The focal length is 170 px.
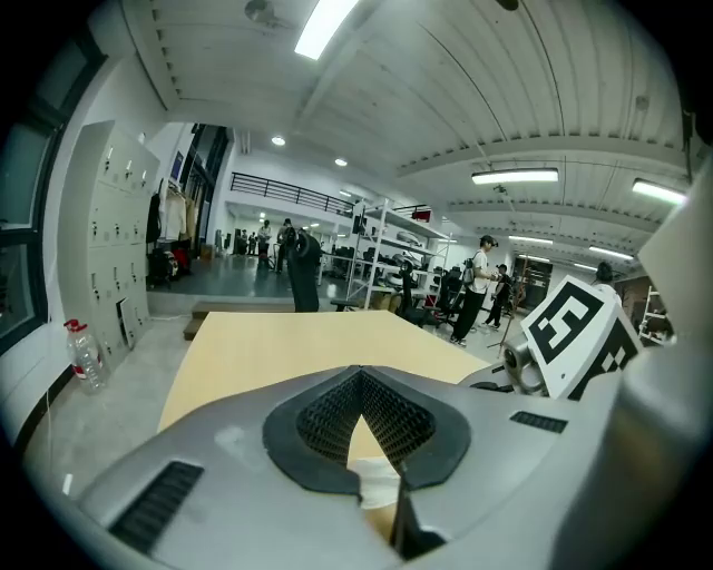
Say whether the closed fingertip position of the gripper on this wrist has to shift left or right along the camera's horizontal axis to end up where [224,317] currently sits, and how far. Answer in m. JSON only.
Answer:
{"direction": "left", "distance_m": 0.560}

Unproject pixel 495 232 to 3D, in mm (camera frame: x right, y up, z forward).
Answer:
(4180, 1616, 4288)

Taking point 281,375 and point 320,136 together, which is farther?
point 320,136

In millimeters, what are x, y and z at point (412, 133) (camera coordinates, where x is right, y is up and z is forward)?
(675, 1938, 1678)

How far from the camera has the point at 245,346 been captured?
0.457 meters

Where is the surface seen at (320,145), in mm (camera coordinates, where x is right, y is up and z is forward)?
(-558, 1964, 1955)

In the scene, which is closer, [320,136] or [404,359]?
[404,359]

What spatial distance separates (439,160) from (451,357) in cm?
265.5

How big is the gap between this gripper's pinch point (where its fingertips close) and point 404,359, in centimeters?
53.7

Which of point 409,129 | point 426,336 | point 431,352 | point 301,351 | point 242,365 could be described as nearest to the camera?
point 242,365

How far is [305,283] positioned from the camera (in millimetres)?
1011

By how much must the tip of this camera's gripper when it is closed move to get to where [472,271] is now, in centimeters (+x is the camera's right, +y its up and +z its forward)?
(156.2, 23.7, 198.3)

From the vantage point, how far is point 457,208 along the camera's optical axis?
3572mm

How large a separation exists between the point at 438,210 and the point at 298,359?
420.7cm

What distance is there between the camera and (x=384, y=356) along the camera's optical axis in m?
0.573

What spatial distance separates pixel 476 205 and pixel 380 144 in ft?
8.549

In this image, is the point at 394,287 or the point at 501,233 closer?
the point at 394,287

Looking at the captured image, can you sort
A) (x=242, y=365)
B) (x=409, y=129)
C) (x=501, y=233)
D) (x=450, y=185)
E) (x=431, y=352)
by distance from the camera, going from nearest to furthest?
1. (x=242, y=365)
2. (x=431, y=352)
3. (x=409, y=129)
4. (x=450, y=185)
5. (x=501, y=233)

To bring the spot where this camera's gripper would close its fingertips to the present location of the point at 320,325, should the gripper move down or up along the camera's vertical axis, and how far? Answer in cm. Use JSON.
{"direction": "down", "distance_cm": 12.9}

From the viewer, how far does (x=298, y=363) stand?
453mm

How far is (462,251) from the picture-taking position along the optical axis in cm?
557.5

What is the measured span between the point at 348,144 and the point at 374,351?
9.246ft

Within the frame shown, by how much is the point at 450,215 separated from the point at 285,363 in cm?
484.7

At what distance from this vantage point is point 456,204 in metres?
3.571

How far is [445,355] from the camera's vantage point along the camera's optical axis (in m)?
0.621

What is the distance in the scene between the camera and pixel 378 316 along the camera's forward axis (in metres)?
0.965

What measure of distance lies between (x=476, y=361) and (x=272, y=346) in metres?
0.784
